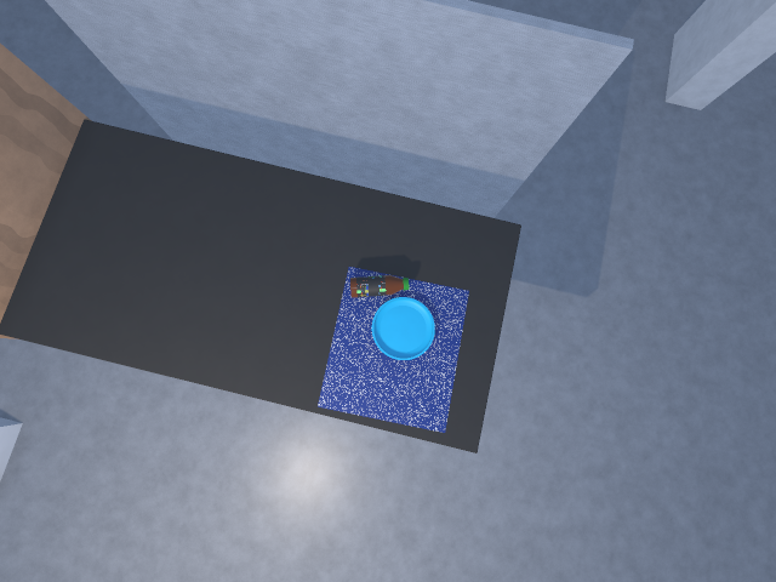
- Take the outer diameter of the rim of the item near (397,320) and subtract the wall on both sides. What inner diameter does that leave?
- About 14.4 cm.
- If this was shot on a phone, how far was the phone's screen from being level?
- About 10°.
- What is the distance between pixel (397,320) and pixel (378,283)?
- About 10.7 cm.
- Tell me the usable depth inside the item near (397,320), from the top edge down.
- About 1.1 cm.
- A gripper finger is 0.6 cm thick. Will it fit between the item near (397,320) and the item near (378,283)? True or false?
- True.
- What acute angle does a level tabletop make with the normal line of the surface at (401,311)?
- About 88°.
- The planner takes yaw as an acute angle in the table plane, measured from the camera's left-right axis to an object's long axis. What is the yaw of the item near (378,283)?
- About 5°.
